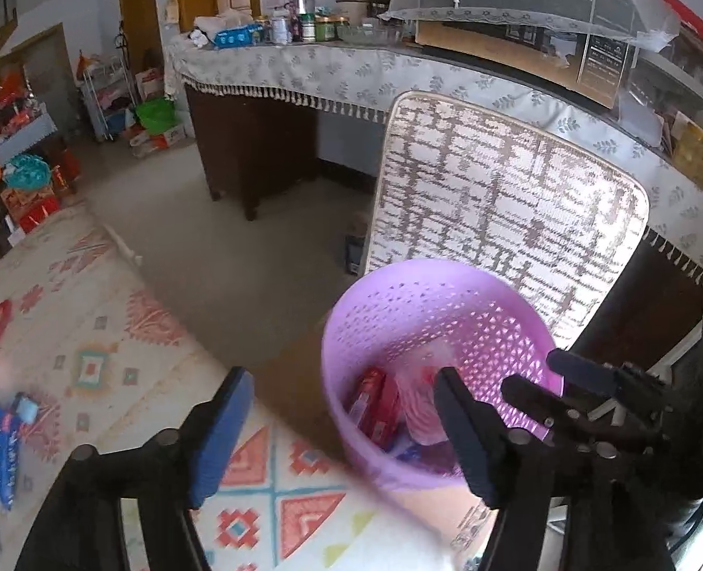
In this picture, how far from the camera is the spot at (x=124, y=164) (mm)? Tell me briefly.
The spot at (x=124, y=164) is at a depth of 2178 mm.

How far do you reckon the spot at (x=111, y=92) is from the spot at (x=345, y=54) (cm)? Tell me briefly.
A string stretched from the spot at (x=111, y=92) to the spot at (x=345, y=54) would measure 351.1 cm.

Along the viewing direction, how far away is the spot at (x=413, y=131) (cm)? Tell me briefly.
In camera coordinates, the spot at (x=413, y=131) has a depth of 42.9 cm.

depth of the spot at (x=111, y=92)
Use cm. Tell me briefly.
Measured from the camera, the spot at (x=111, y=92) is 233.4 cm away.

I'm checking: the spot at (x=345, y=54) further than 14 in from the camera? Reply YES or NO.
YES

